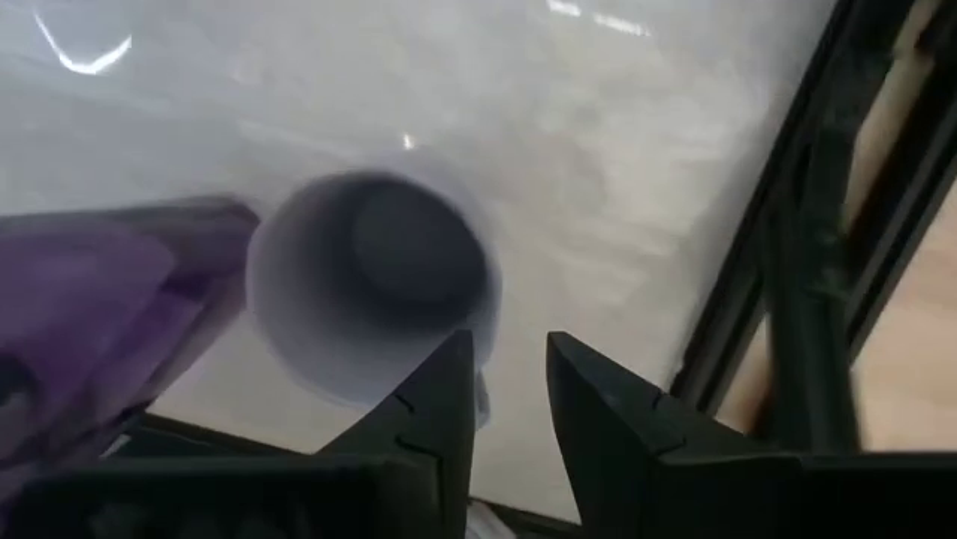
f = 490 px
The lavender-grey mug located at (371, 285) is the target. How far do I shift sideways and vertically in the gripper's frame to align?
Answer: Left: 66 millimeters and down: 45 millimeters
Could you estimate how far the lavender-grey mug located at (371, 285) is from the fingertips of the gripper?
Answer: About 167 millimeters
